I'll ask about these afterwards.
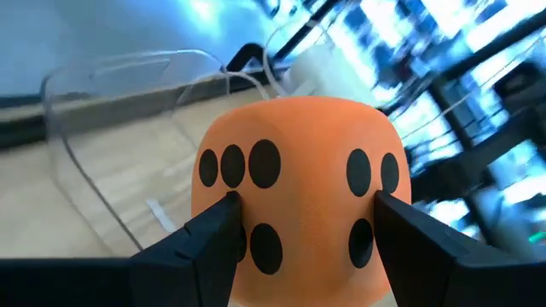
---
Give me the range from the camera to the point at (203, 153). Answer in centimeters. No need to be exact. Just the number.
12
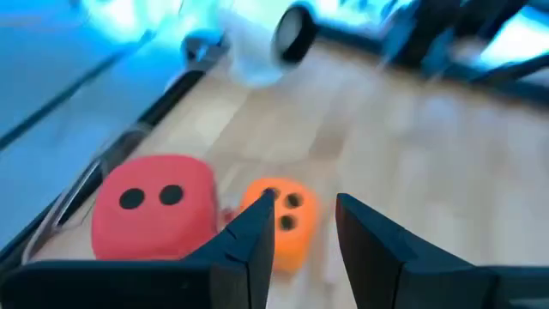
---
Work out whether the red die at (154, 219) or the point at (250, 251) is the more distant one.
red die at (154, 219)
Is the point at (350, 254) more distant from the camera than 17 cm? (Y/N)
N
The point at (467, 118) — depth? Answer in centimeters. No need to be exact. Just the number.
55
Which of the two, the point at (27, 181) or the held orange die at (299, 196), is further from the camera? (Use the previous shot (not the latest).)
point at (27, 181)
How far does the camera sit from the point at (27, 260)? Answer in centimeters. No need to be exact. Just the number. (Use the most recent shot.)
33
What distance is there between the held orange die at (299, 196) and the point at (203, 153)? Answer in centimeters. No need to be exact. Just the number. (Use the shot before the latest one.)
5
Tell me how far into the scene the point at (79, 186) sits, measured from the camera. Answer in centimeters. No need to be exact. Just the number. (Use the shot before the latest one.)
28
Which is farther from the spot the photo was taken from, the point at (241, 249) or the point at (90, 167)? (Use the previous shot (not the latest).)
point at (90, 167)
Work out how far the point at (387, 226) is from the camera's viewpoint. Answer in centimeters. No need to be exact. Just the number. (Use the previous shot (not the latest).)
9
